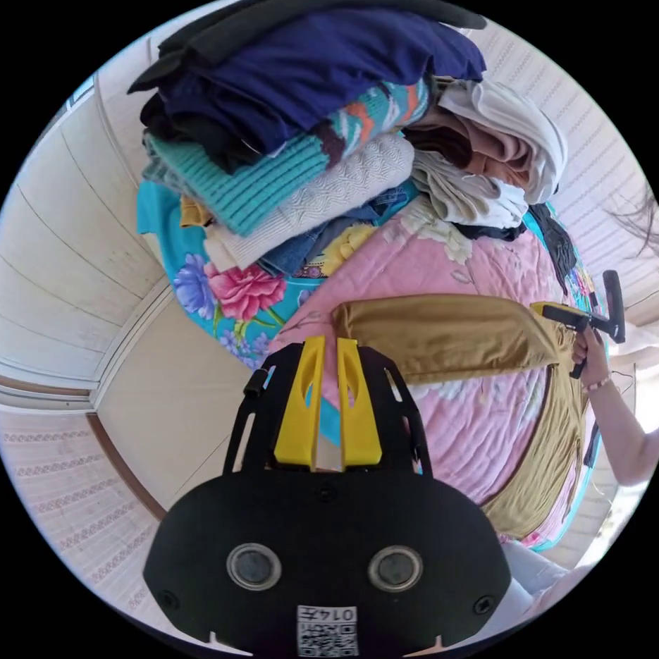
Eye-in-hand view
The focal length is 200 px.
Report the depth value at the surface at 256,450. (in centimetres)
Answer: 5.9
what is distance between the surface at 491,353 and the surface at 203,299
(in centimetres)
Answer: 45.8
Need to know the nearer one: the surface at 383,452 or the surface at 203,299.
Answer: surface at 383,452
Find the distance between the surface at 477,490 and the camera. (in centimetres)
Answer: 20.8
